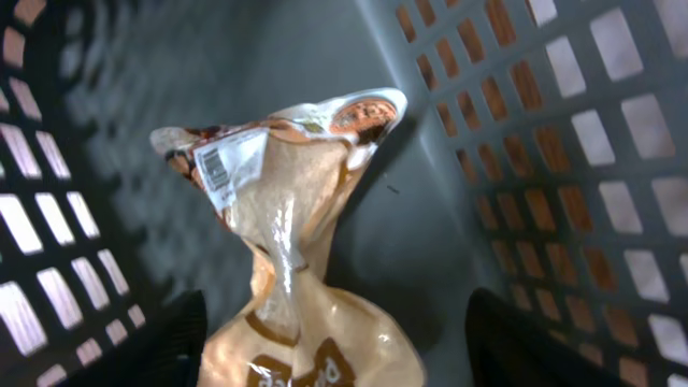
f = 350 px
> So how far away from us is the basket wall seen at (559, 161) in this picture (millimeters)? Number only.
192
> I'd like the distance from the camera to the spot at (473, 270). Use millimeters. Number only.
273
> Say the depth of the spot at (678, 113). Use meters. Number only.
0.138
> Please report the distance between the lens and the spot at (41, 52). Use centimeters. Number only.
20.3
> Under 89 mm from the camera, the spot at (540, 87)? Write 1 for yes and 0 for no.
0
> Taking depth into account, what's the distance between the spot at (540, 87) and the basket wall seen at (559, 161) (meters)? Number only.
0.042
